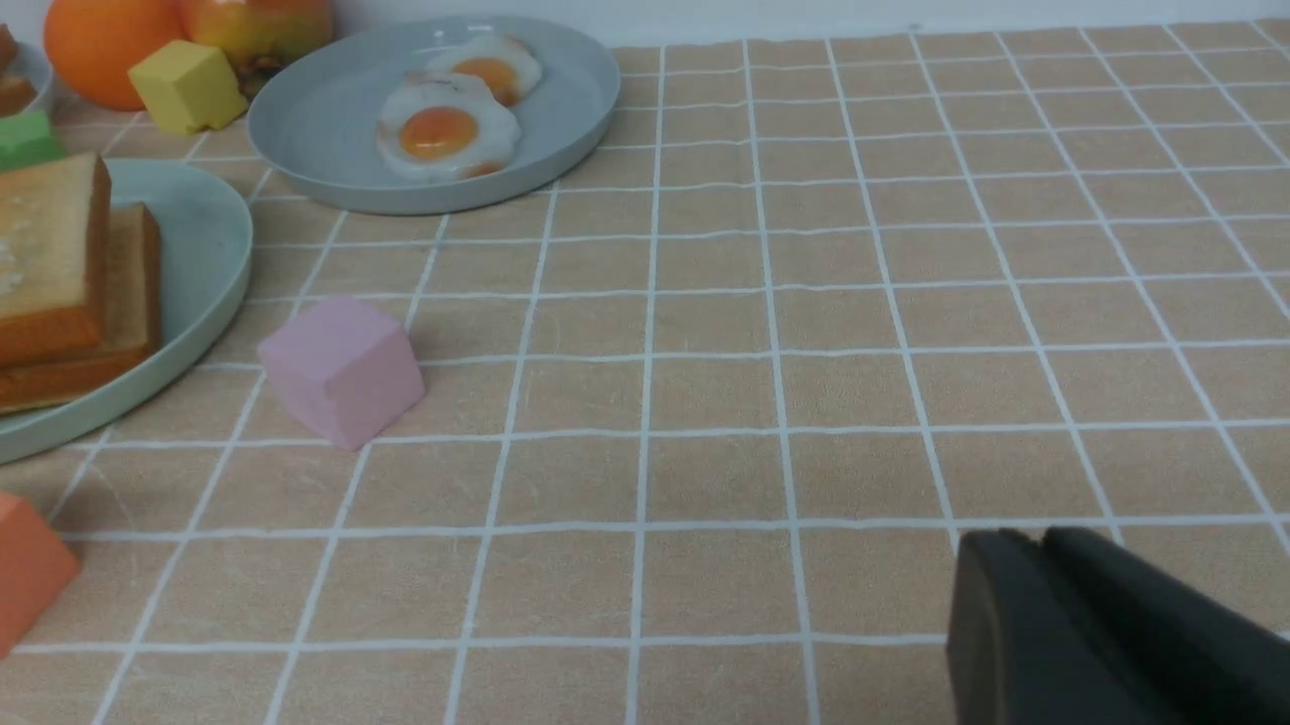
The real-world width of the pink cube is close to 52 millimetres.
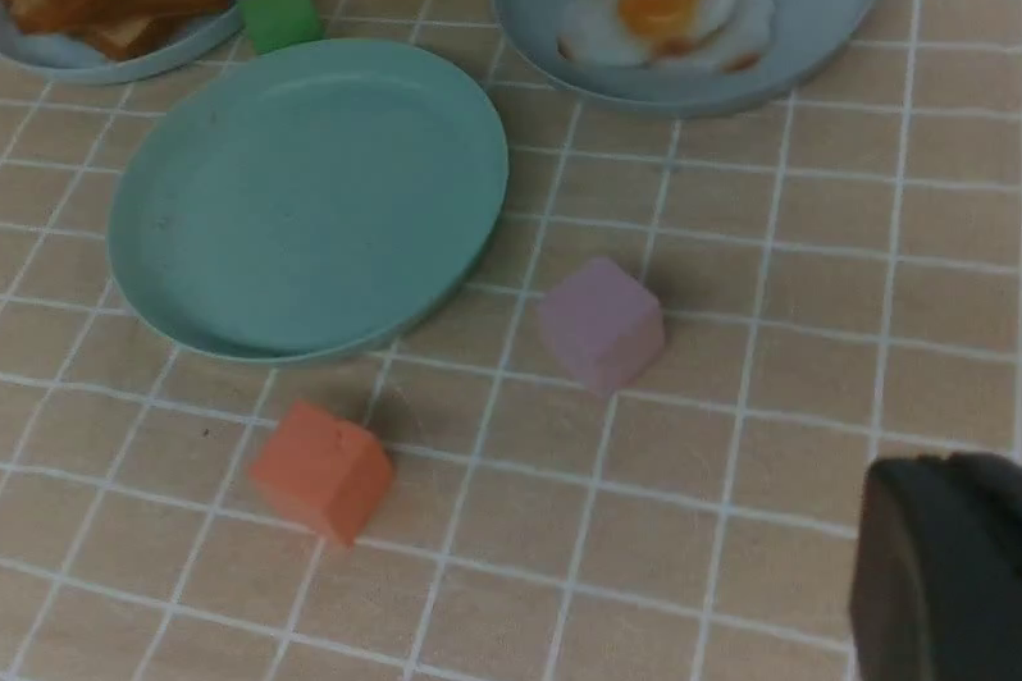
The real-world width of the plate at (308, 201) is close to 184 millimetres.
